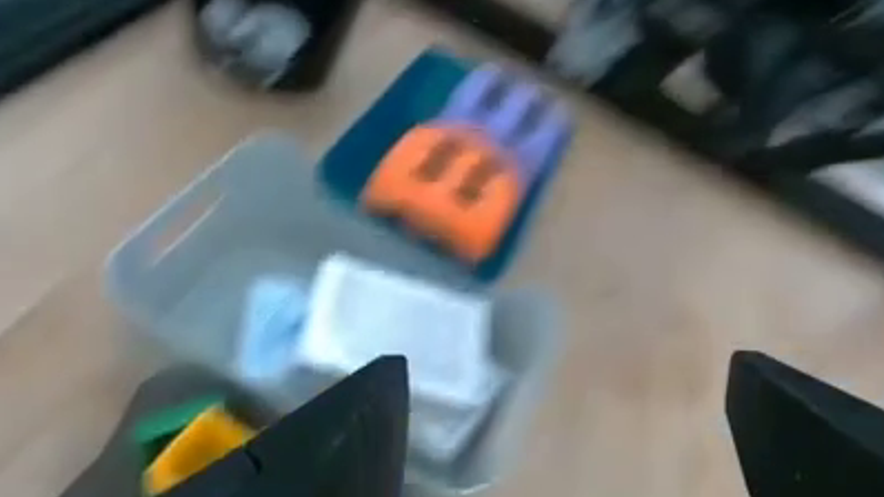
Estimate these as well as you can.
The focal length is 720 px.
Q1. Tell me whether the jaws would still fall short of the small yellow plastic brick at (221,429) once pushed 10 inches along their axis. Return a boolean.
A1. False

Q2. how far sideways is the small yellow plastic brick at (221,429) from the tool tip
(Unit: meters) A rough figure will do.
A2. 0.11 meters left to line up with the small yellow plastic brick at (221,429).

